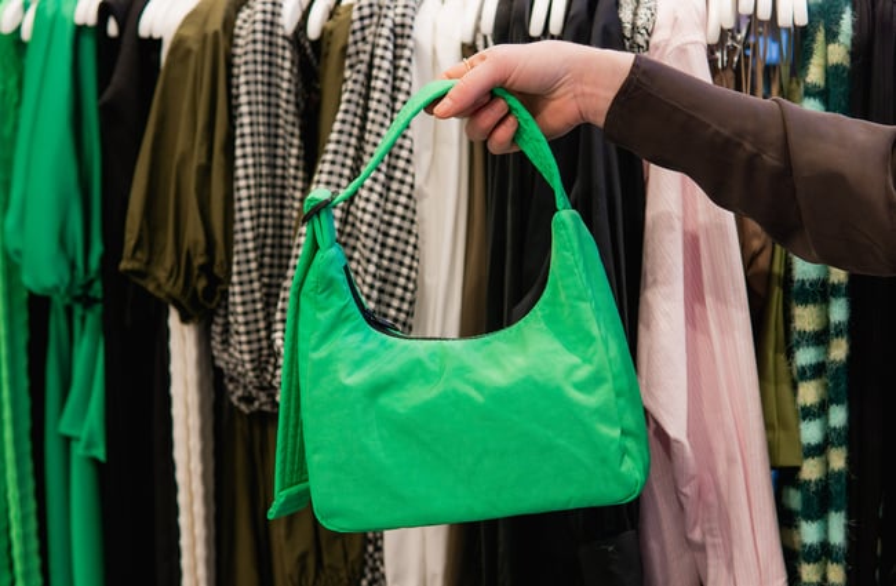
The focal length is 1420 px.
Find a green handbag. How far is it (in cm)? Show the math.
Position in the image: (455, 390)
Opposite edges: (281, 399), (633, 374)
Apparent size = sqrt((633 - 281)^2 + (399 - 374)^2) = 353 px
Physical size: about 27.0 cm
Depth = focal length * physical size / apparent size = 1420 * 27.0 / 353 = 108.6 cm
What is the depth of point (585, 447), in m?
1.069
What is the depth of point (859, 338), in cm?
134.7
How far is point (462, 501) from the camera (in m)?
1.081
